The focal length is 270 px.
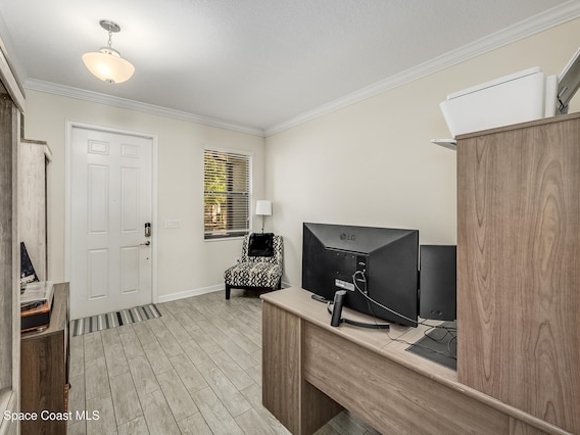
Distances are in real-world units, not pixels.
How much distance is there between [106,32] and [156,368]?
9.05 ft

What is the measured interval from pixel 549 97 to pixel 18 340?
6.90ft

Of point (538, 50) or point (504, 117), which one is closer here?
point (504, 117)

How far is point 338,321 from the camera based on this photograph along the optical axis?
4.50 ft

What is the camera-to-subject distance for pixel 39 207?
1.92 metres

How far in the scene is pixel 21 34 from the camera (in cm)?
210

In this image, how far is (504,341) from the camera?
0.88 meters

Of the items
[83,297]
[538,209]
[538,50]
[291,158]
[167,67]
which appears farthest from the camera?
[291,158]

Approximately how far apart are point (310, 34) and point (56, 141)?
9.81 ft

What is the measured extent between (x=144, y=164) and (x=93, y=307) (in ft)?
6.26

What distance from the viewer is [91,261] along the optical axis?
3.28 m

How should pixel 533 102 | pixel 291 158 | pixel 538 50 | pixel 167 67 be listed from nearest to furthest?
pixel 533 102 < pixel 538 50 < pixel 167 67 < pixel 291 158

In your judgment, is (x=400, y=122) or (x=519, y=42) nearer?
(x=519, y=42)

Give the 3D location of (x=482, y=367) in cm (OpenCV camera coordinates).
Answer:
(67, 52, 92)

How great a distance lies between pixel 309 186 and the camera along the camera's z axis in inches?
151

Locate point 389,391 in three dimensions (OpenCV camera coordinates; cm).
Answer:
(45, 79, 121)

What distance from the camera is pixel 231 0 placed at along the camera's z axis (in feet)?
5.80

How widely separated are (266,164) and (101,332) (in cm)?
329

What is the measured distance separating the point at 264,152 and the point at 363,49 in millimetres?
2683

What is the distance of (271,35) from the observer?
2.12 meters

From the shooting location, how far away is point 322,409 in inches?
65.6

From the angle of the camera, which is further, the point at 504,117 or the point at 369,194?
the point at 369,194

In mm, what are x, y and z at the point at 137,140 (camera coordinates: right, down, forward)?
(-2030, -1025, 3548)
